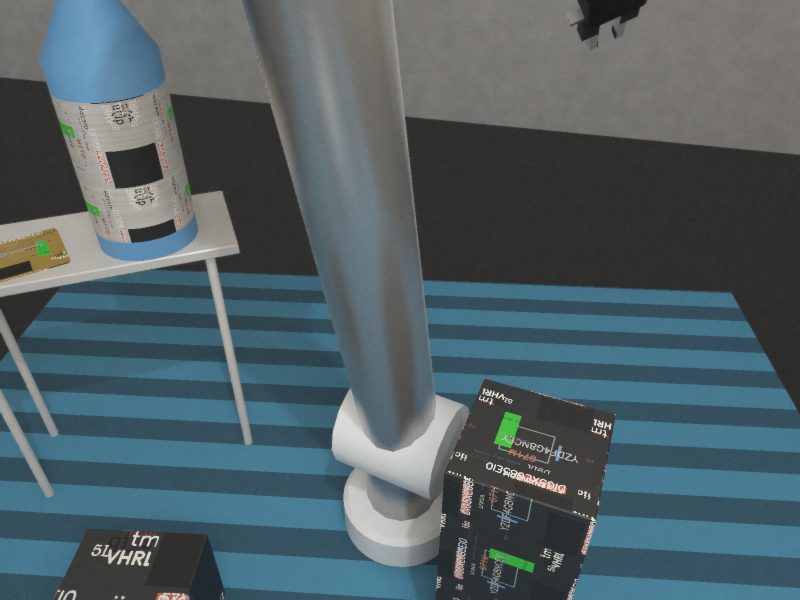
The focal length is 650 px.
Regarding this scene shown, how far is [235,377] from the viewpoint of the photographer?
1.790ft

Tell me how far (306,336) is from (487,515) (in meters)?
0.414

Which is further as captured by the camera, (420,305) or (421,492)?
(421,492)

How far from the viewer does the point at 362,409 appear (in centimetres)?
41.4

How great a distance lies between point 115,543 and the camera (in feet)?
1.417

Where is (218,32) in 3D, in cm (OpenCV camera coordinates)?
(-97.3, -143.4, 350.2)

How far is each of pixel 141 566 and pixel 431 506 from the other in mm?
209

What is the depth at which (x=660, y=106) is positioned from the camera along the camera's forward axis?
3.175m

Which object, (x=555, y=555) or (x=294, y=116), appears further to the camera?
(x=555, y=555)

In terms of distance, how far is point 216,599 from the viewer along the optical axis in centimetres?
46.3

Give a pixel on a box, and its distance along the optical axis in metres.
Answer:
(521,496), 0.320 metres

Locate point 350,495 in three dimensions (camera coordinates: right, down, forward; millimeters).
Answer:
(-39, 153, 512)

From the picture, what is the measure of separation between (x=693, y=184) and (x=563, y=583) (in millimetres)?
2909

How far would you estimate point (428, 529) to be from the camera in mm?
488

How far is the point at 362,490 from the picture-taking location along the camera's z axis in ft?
1.693

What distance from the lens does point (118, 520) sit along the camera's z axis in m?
0.534

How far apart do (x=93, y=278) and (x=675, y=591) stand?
477mm

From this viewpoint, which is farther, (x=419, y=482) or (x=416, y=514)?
(x=416, y=514)
